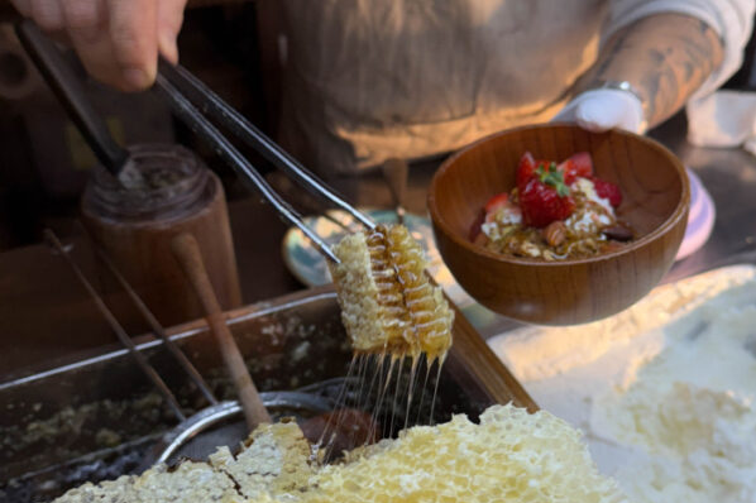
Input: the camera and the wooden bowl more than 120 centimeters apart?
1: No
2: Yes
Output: 1
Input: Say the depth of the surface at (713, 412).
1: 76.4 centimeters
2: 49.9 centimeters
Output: 1
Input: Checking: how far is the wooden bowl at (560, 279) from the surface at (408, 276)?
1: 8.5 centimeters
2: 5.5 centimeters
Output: 1
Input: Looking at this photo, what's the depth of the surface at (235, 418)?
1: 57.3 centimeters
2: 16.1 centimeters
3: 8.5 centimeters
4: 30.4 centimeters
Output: 1
